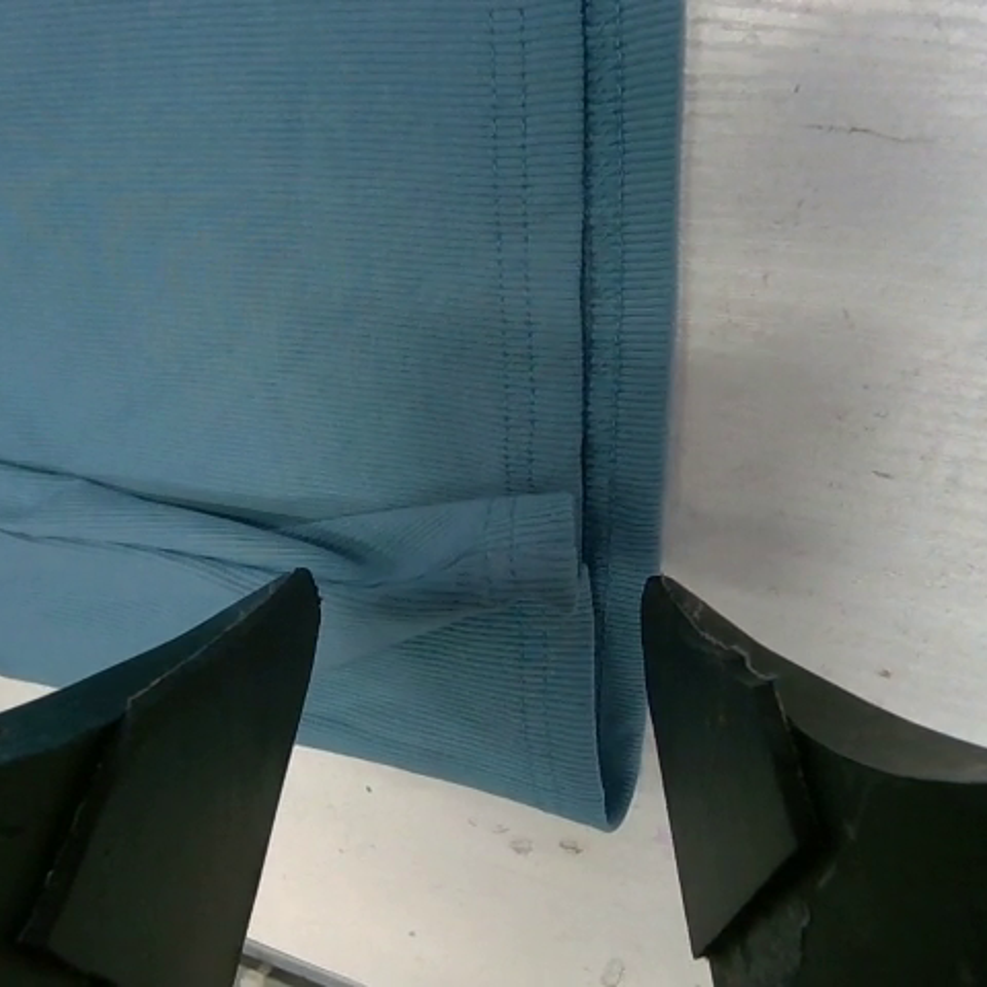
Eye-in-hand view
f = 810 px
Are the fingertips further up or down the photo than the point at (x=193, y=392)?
down
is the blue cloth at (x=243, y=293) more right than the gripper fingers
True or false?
false
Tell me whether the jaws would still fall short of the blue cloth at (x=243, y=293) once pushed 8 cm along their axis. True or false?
false
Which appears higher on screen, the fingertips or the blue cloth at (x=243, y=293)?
the blue cloth at (x=243, y=293)
